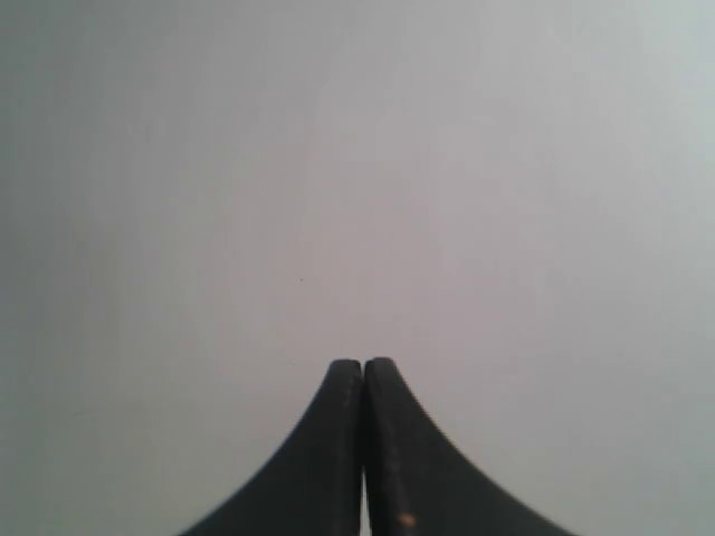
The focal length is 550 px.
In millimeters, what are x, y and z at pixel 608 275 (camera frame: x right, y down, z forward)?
(156, 18, 343)

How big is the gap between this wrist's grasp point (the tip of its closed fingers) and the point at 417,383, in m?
0.23

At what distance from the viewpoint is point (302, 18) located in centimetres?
36.6

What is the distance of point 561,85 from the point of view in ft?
1.18

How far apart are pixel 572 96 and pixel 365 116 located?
5.29 inches

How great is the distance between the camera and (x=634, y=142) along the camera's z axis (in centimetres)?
35.4

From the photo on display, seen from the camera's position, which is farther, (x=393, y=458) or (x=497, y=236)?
(x=497, y=236)

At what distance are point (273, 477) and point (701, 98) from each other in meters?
0.38

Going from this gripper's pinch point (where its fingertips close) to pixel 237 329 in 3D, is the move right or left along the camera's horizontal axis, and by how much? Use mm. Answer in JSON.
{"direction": "left", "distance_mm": 76}

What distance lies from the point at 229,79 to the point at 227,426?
0.726 ft

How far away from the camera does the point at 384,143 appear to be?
35.7 centimetres

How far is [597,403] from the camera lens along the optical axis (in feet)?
1.09

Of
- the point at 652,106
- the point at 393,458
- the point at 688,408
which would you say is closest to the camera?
the point at 393,458

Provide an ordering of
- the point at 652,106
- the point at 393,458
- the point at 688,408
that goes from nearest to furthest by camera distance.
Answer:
the point at 393,458 < the point at 688,408 < the point at 652,106

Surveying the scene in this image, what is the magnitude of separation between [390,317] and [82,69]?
26.0 cm

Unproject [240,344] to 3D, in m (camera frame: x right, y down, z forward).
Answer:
(-0.072, 0.062, 0.344)

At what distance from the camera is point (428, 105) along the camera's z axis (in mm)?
360

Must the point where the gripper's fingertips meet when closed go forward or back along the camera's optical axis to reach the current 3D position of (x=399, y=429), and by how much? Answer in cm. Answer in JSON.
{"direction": "back", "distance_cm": 3.4}

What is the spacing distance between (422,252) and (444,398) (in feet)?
0.29

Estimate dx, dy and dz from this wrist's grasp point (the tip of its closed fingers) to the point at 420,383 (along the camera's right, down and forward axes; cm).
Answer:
(3.8, 5.1, 21.8)

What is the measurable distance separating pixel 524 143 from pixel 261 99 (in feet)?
0.57

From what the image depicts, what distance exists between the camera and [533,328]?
1.110 ft

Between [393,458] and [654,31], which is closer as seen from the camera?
[393,458]

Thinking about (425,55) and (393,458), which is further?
(425,55)

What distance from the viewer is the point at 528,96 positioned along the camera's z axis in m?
0.36

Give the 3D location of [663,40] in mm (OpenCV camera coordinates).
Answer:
(197, -131, 356)

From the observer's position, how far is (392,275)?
34.7 centimetres
